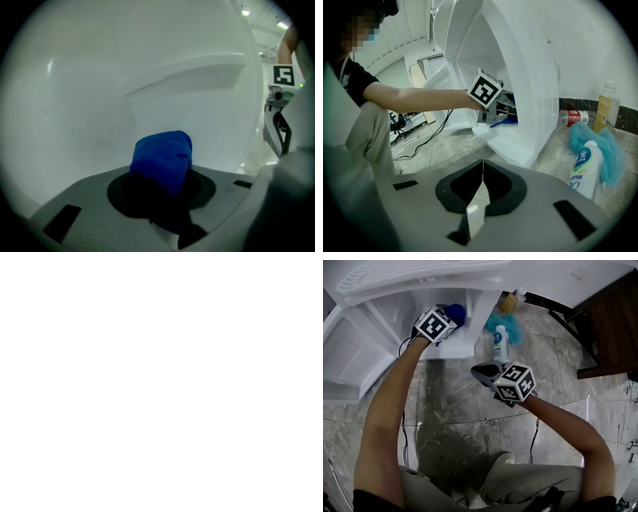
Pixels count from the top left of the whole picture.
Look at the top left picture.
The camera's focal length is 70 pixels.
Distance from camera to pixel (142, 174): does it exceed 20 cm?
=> No
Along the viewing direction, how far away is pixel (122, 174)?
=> Maybe 7.9 cm.
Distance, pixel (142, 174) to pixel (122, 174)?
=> Estimated: 2.8 cm.
